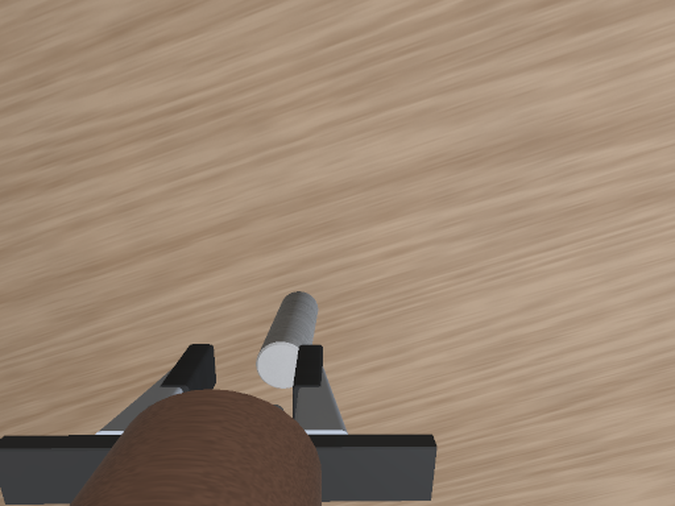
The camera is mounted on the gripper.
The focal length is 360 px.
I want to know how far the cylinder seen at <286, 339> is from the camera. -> 0.18 m.
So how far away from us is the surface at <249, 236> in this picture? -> 0.24 m.
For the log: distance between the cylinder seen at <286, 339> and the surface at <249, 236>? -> 0.09 m.
